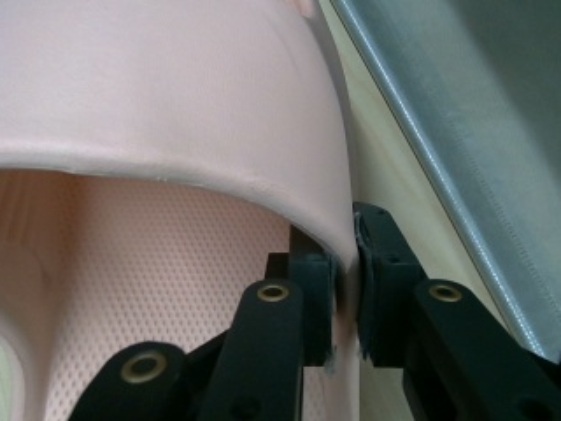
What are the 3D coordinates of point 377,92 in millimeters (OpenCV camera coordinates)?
(53, -64, 204)

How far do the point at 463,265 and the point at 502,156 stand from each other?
63 millimetres

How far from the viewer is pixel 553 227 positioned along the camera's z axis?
188 millimetres

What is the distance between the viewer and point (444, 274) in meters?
0.18

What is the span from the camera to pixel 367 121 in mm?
201

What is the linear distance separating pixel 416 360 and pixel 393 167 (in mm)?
138

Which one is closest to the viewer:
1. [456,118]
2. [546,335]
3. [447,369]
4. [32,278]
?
[447,369]

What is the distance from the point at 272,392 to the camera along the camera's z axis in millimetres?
50

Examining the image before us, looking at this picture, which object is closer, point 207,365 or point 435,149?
point 207,365

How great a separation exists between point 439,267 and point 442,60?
11.5 cm

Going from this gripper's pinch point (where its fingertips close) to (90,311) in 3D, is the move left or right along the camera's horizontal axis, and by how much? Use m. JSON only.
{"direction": "left", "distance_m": 0.096}

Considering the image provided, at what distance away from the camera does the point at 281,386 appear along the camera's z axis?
51 millimetres

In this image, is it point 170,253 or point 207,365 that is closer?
point 207,365

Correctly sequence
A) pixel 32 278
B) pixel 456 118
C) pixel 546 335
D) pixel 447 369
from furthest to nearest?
pixel 456 118 → pixel 546 335 → pixel 32 278 → pixel 447 369

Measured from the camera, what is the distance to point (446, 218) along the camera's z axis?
0.19 m

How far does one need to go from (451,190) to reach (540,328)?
0.08m

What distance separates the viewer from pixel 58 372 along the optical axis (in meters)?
0.14

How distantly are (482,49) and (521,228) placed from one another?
4.06 inches

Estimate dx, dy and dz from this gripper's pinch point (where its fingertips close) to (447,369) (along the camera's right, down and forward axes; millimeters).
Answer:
(9, 15, -56)

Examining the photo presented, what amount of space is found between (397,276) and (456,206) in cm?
13.0

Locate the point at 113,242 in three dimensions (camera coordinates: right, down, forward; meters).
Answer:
(-0.076, 0.015, 0.177)

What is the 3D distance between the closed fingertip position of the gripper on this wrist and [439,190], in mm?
104

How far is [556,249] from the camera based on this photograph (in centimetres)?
18.6

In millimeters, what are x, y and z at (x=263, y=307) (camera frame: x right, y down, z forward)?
(-3, 18, 69)

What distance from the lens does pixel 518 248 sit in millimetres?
185

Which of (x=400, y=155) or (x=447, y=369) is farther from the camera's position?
(x=400, y=155)

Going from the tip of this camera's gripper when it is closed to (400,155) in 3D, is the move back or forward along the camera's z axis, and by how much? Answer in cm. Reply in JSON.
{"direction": "forward", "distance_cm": 8.6}
